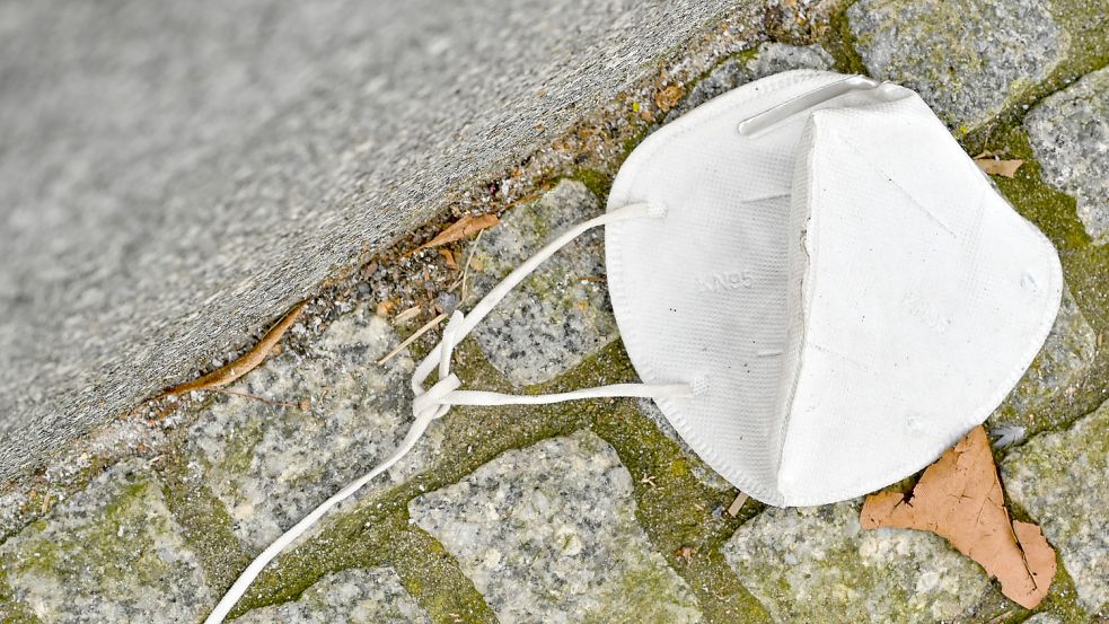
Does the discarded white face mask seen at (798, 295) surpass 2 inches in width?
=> yes
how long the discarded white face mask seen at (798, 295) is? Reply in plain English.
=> Somewhere around 12.0 inches.
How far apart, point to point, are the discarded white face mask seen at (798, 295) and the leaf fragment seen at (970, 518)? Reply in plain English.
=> They're about 4.8 inches apart.
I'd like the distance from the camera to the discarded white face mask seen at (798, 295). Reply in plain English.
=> 14.6 inches from the camera.
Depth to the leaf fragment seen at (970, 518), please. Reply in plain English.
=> I'd estimate 16.8 inches.
